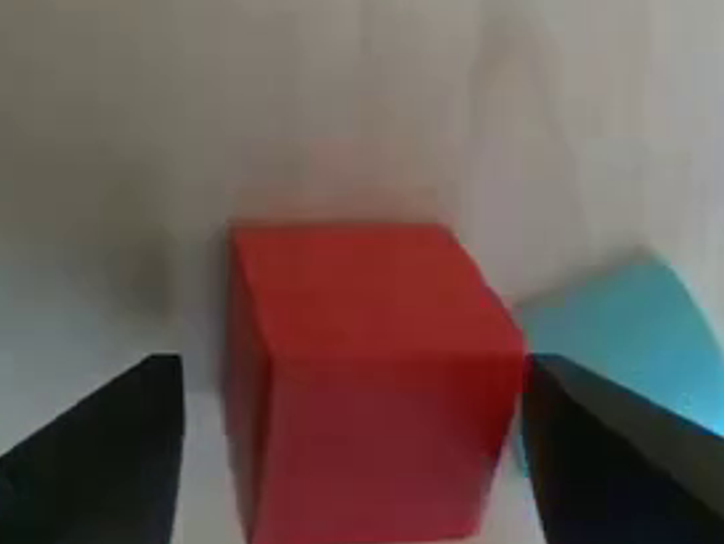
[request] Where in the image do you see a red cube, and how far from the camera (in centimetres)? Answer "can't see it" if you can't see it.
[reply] 367,380, 9.3 cm
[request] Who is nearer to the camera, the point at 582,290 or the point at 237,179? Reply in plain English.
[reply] Weighing the point at 582,290 against the point at 237,179 for camera distance, the nearer is the point at 237,179.
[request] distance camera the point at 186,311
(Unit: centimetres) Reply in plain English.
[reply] In this image, the depth of the point at 186,311 is roughly 11.6 cm.
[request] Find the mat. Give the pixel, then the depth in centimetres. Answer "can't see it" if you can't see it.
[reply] can't see it
